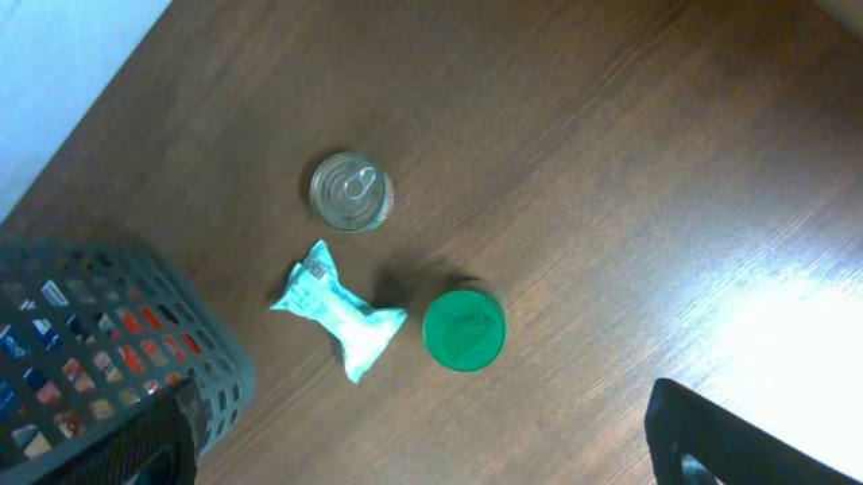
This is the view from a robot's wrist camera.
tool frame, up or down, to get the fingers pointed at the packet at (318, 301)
down
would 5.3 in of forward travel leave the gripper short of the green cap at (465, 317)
Yes.
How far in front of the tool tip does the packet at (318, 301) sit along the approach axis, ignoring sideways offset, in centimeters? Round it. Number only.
28
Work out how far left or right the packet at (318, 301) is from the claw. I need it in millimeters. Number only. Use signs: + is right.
-105
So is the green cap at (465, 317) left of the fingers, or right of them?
right
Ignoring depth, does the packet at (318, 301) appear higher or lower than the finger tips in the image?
Higher.
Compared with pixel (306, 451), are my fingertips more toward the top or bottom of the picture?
Top.
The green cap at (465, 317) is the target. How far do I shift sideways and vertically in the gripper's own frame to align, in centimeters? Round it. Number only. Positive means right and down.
[3, 13]
